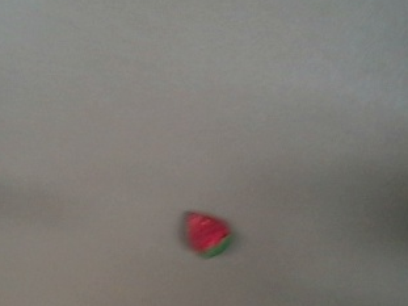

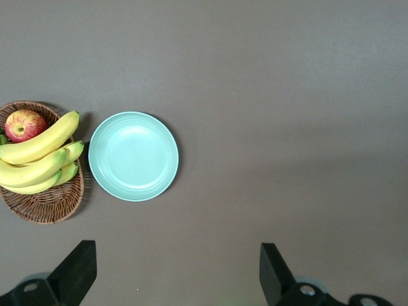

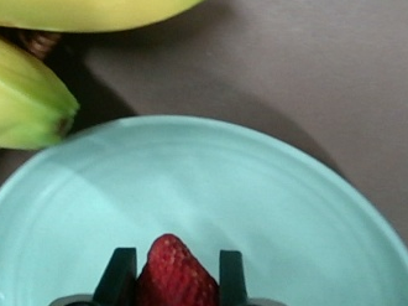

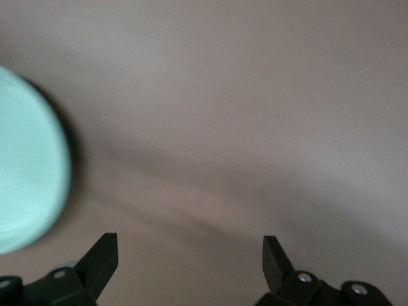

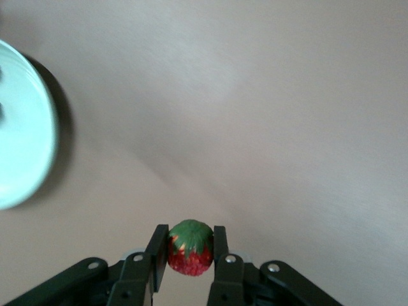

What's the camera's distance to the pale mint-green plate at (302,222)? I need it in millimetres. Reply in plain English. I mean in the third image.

The depth of the pale mint-green plate at (302,222) is 198 millimeters.

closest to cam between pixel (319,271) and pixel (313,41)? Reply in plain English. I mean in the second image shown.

Of the two, pixel (319,271) and pixel (313,41), the one nearest the camera is pixel (313,41).

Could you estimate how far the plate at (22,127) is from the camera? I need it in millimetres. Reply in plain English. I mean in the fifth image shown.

The photo places the plate at (22,127) at a depth of 295 millimeters.

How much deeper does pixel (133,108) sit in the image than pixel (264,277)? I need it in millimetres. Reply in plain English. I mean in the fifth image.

The distance from the camera to pixel (133,108) exceeds that to pixel (264,277) by 167 millimeters.

